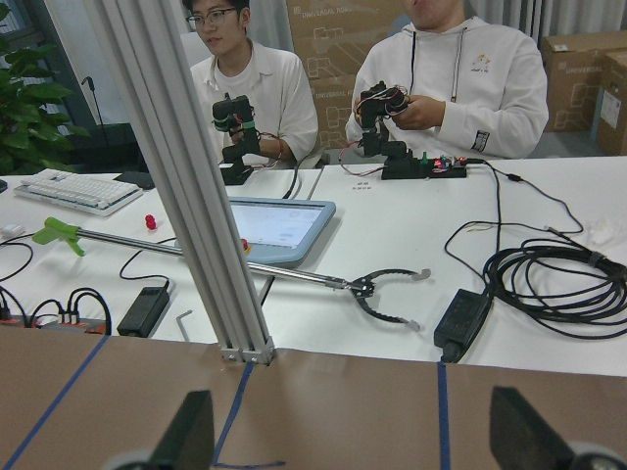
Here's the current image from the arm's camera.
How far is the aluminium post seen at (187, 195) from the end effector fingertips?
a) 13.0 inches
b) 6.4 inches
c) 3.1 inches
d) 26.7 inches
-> a
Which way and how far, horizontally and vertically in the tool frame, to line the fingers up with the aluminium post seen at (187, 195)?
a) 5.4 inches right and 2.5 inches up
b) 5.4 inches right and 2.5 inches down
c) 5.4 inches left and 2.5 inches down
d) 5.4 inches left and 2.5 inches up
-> d
